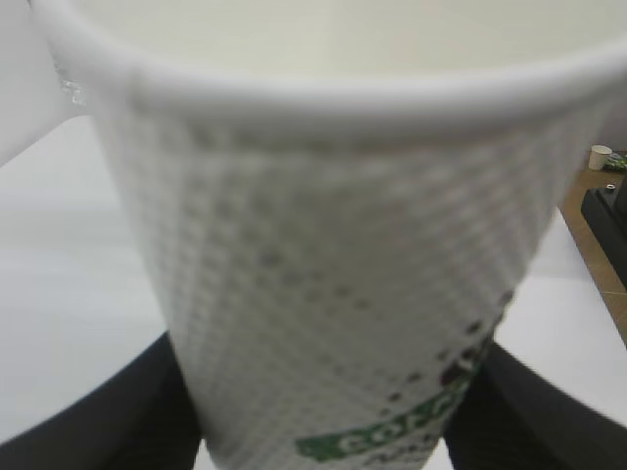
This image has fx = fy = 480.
Q: distance between the spot at 40,43 and the cup wall near 334,283? [mm] Answer in a sentence. -> In the real scene, the spot at 40,43 and the cup wall near 334,283 are separated by 649 mm, point to point.
Where along the depth axis is the cup wall near 334,283, counting from the camera? [mm] Answer in a sentence. -> The estimated depth of the cup wall near 334,283 from the camera is 52 mm.
closer one? the spot at 61,165 / the spot at 100,233
Answer in a sentence. -> Of the spot at 61,165 and the spot at 100,233, the one in front from the camera's view is the spot at 100,233.
How far is the spot at 148,396 from me, looking through this camera? [mm] Answer in a sentence. -> Relative to the camera, the spot at 148,396 sits at a depth of 80 mm.
